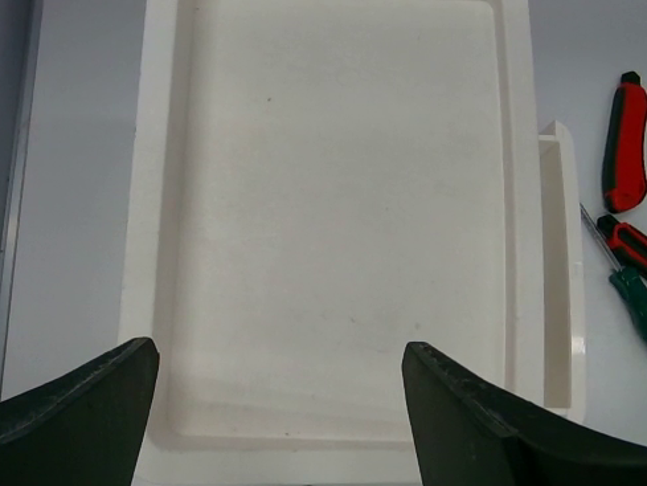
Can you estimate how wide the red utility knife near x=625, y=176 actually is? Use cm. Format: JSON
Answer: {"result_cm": 3.5}
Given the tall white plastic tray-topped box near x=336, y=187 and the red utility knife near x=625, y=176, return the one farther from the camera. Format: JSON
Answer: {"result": "red utility knife"}
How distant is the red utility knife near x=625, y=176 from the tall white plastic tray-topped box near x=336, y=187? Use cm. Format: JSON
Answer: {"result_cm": 39.2}
